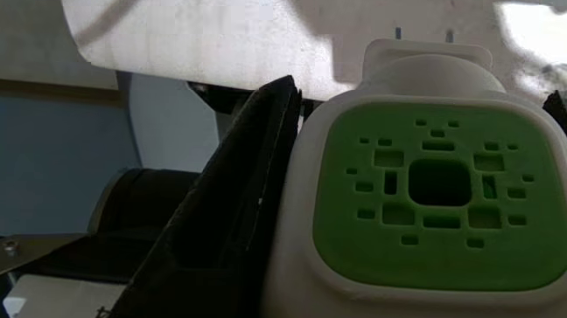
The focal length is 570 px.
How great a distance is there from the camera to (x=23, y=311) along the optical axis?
1.342 ft

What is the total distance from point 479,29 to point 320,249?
0.538 ft

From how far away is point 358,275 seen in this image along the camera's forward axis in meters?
0.072

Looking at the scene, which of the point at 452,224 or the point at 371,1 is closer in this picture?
the point at 452,224

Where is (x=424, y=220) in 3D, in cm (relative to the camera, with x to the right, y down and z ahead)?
(1.9, 0.8, 7.6)

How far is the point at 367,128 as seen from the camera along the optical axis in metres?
0.088

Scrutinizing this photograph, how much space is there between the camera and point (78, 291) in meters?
0.415

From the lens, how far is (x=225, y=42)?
9.70 inches

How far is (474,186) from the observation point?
78mm

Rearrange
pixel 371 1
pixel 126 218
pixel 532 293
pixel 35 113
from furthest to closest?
pixel 35 113
pixel 126 218
pixel 371 1
pixel 532 293

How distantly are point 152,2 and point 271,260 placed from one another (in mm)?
188

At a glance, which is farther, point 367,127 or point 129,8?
point 129,8

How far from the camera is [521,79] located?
0.220 m

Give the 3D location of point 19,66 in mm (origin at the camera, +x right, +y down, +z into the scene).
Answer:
(-575, -207, 1341)

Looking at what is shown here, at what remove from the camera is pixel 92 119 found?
1.362 meters

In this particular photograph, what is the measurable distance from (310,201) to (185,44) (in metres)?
0.186

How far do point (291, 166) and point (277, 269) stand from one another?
0.018m

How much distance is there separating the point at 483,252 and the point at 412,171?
0.055ft

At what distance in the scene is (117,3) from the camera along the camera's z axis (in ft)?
0.802

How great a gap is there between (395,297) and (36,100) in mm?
1442

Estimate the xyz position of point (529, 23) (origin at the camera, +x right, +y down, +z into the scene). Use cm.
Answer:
(9.4, -5.2, 20.2)

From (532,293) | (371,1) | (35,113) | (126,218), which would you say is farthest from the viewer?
(35,113)

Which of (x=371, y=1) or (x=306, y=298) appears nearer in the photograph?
(x=306, y=298)
